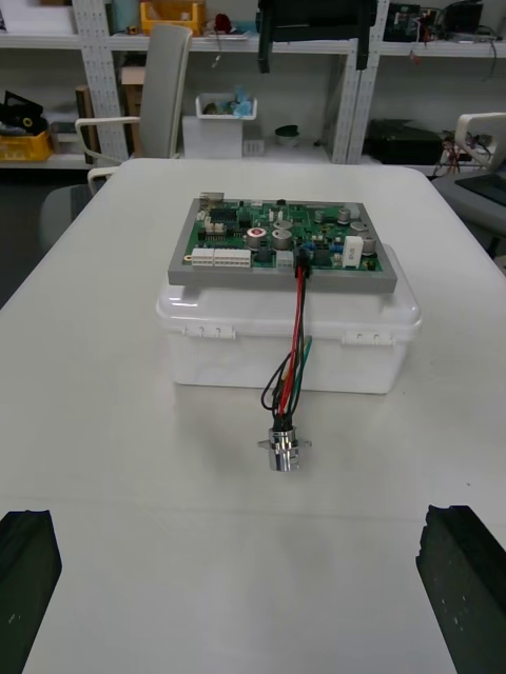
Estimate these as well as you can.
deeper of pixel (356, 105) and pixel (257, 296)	pixel (356, 105)
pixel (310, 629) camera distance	0.277 meters
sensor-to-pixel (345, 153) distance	2.531 meters
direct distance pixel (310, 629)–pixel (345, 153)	2.671 meters
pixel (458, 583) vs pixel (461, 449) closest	pixel (458, 583)
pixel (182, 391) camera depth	0.442 meters
